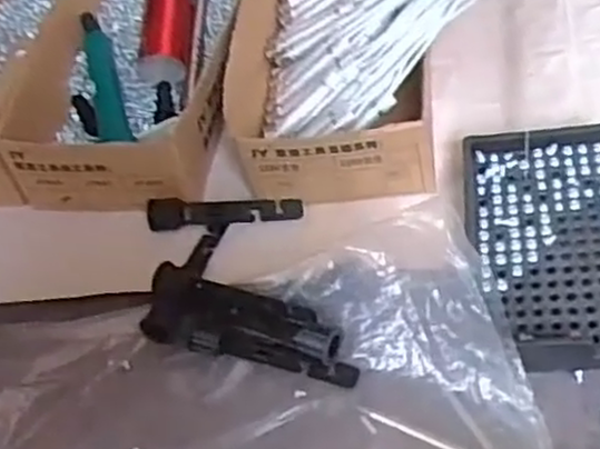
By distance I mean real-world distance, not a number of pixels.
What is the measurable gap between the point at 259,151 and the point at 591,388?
20.1cm

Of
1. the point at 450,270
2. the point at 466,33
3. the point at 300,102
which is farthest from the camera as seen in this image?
the point at 466,33

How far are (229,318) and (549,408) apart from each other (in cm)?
15.8

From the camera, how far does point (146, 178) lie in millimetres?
450

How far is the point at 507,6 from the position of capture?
0.538m

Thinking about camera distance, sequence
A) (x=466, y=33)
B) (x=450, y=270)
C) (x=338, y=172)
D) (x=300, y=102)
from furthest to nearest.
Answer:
1. (x=466, y=33)
2. (x=300, y=102)
3. (x=338, y=172)
4. (x=450, y=270)

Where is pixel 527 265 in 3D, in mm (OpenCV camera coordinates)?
(112, 20, 387)

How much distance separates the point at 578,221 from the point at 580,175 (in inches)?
1.28

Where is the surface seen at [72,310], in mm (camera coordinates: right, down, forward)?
(-110, 42, 406)

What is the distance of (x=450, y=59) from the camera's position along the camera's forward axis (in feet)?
1.686

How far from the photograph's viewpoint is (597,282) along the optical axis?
372 mm

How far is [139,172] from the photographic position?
17.67 inches

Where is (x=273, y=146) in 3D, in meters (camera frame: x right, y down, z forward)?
(-0.014, -0.041, 0.420)

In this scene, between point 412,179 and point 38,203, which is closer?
point 412,179

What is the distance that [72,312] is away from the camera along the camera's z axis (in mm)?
405

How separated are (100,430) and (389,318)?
0.463 feet

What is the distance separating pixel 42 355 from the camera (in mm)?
395

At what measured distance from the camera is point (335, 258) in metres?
0.384

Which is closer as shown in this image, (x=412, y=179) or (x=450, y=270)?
(x=450, y=270)

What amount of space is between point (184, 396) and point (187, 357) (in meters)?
0.020

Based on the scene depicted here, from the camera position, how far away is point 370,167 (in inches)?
16.69

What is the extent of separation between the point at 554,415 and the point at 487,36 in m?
0.273

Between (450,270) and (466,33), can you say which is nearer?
(450,270)
